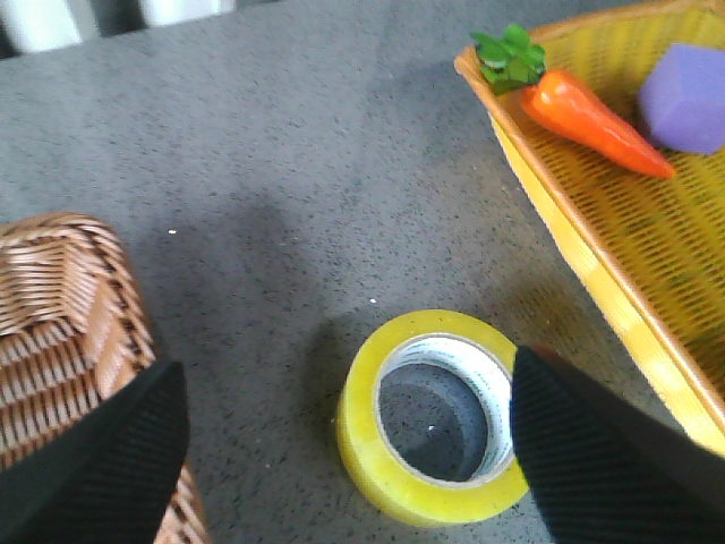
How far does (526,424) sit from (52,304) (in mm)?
315

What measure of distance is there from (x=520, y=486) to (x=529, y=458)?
7.84 inches

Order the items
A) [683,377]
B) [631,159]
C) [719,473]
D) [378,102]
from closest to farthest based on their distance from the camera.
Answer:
[719,473]
[683,377]
[631,159]
[378,102]

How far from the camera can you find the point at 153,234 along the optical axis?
389 mm

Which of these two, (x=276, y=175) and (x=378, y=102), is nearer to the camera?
(x=276, y=175)

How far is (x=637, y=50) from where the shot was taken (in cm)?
48.9

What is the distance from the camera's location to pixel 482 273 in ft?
1.330

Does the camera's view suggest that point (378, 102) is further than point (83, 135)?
Yes

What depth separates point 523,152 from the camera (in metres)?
0.366

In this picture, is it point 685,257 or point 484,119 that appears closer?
point 685,257

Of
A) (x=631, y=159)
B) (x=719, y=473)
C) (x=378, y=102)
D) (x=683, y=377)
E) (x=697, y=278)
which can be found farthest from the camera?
(x=378, y=102)

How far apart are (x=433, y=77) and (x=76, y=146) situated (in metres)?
0.300

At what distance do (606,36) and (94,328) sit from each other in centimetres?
44.3

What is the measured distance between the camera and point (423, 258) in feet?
1.335

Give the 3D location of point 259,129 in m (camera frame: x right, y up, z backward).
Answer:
(-0.083, 0.094, -0.449)

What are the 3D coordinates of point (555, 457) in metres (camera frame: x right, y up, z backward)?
(0.032, -0.035, -0.092)

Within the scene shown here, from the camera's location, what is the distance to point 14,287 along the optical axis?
1.045ft

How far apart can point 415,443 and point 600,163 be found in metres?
0.270

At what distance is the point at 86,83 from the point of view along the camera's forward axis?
45.1 cm

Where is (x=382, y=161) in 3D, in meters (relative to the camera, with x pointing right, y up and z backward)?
(0.015, 0.069, -0.448)

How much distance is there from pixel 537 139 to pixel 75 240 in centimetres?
34.0

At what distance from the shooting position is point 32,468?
70 mm

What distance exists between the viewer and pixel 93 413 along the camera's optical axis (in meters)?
0.084
